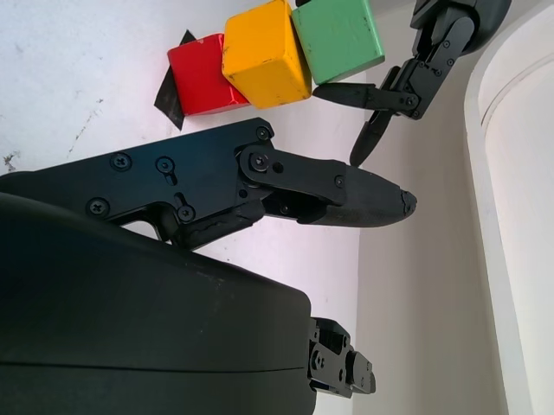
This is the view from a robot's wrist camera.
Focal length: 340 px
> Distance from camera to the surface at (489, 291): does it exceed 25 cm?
yep
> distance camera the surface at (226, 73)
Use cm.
23.2 cm
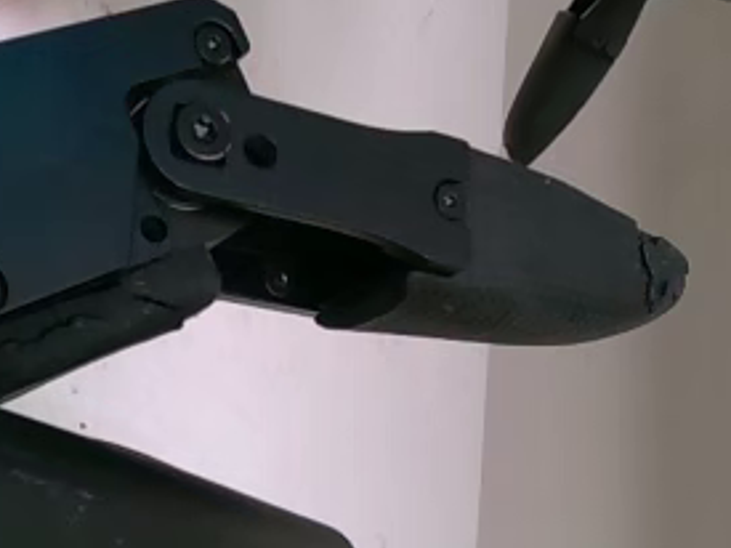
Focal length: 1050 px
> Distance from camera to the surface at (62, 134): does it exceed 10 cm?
nope
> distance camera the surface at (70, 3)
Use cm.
30.8 cm
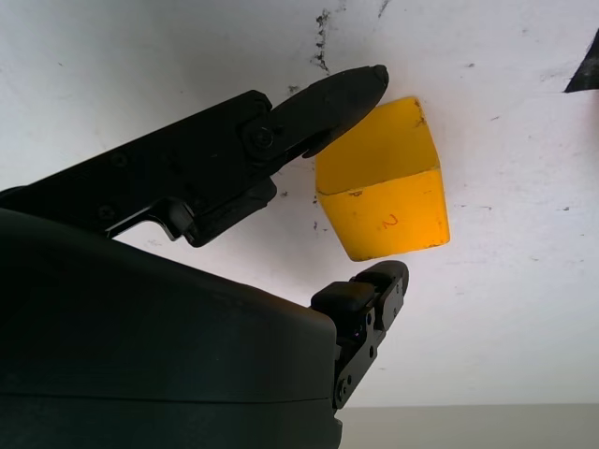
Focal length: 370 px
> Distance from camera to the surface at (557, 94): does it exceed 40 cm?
nope
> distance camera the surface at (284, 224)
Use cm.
22.9 cm
